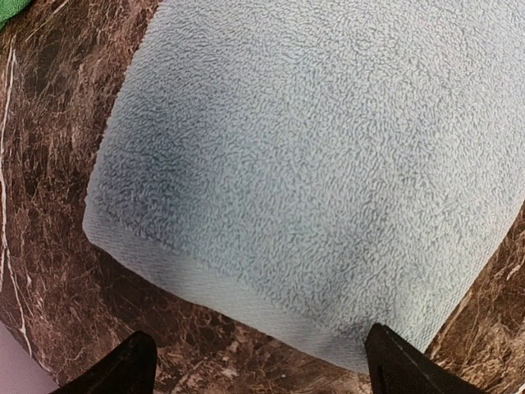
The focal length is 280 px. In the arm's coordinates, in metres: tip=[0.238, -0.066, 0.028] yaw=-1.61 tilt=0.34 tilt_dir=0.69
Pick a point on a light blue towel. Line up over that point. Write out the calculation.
Light blue towel: pixel (308, 172)
Going straight down, the gripper lands at: (270, 323)
Gap right in the image ≈ 0.014 m
Gap up in the image ≈ 0.062 m
Image right, in the arm's axes = (cos(yaw), sin(yaw)) = (cos(-1.61), sin(-1.61)) = (-0.039, -0.999)
Image up, in the arm's axes = (-sin(yaw), cos(yaw)) = (0.999, -0.039)
Move = gap right * image right + gap up * image up = 0.014 * (-0.039, -0.999) + 0.062 * (0.999, -0.039) = (0.061, -0.016) m
Goal = tip + move = (0.238, -0.066) + (0.061, -0.016) = (0.299, -0.082) m
Distance to move = sqrt(0.061^2 + (-0.016)^2) = 0.063 m
Already lined up (within 0.02 m)? 0.063 >= 0.02, so no
